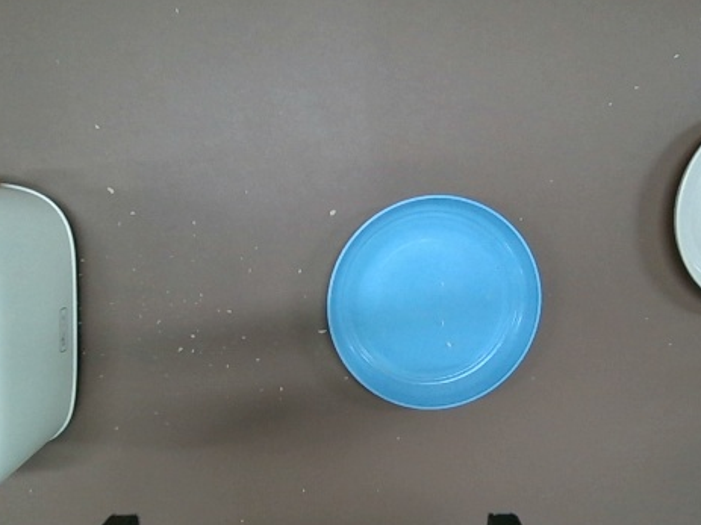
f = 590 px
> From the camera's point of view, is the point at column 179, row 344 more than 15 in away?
Yes.
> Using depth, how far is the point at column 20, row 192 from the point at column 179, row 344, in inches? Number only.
7.2
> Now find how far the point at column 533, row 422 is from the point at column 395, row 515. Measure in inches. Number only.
6.6
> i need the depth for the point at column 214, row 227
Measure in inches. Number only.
21.0
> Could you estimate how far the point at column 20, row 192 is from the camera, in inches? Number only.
18.8
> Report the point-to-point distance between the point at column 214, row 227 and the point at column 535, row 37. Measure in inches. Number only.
13.3
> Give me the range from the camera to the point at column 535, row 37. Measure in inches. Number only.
21.3
